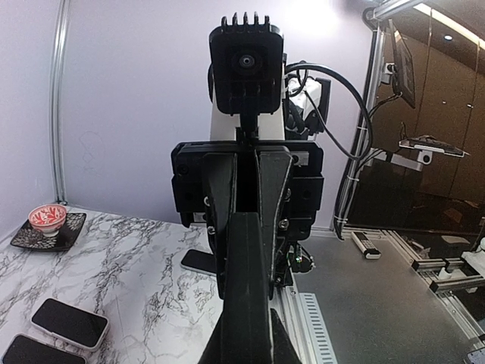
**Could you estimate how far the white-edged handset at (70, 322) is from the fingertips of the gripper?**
43.2 centimetres

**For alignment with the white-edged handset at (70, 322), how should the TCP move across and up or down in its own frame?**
left: 31.0 centimetres, down: 26.6 centimetres

